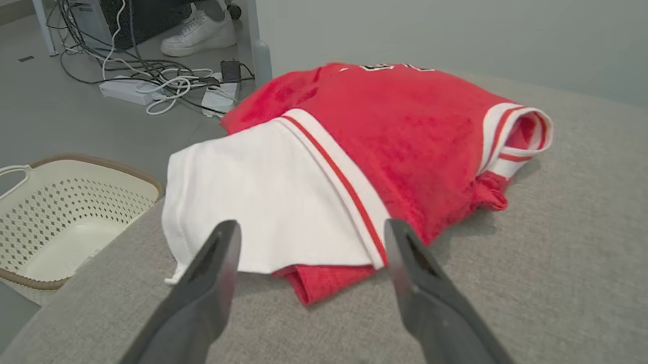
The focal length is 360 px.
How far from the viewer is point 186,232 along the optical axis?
7.39 inches

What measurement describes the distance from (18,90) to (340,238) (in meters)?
1.464

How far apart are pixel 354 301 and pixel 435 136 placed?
0.102 meters

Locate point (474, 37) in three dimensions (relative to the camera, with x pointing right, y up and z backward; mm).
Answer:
(246, 236, -601)

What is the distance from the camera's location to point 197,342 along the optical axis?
0.072 m

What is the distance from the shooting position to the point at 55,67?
1.316 meters

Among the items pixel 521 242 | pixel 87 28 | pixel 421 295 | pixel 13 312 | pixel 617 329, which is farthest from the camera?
pixel 87 28

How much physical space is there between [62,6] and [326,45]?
1024 millimetres

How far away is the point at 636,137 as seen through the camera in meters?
0.295

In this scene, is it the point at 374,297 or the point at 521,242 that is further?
the point at 521,242

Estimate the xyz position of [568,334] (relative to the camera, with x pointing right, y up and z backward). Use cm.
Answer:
(11.1, -6.9, -15.6)

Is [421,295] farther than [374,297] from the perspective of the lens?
No

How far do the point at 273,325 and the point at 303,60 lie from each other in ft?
2.235

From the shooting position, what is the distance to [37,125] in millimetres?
1014

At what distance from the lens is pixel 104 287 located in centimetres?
19.2

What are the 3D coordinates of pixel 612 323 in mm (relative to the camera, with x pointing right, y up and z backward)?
(134, -66, -159)

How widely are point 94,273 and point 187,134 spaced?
0.873 m

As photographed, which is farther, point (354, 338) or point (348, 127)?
point (348, 127)

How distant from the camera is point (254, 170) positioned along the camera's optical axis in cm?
20.0

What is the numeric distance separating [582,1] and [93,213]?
0.881m

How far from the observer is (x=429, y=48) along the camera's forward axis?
641 mm

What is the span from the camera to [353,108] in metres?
0.225

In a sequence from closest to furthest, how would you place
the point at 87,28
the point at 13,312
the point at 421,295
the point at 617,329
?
the point at 421,295, the point at 617,329, the point at 13,312, the point at 87,28
